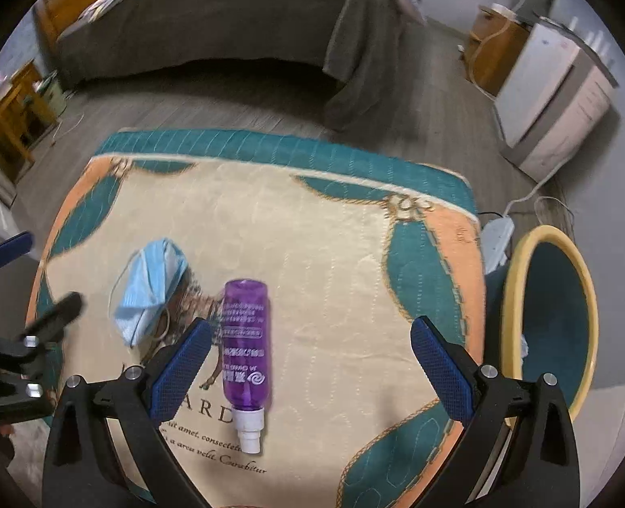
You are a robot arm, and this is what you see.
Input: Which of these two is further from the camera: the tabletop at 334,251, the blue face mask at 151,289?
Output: The tabletop is deeper.
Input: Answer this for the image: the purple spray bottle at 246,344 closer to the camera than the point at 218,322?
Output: Yes.
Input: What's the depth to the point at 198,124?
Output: 0.576 m.
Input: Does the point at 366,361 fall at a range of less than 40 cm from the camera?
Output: Yes.
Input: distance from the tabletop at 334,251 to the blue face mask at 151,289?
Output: Approximately 0.147 m.
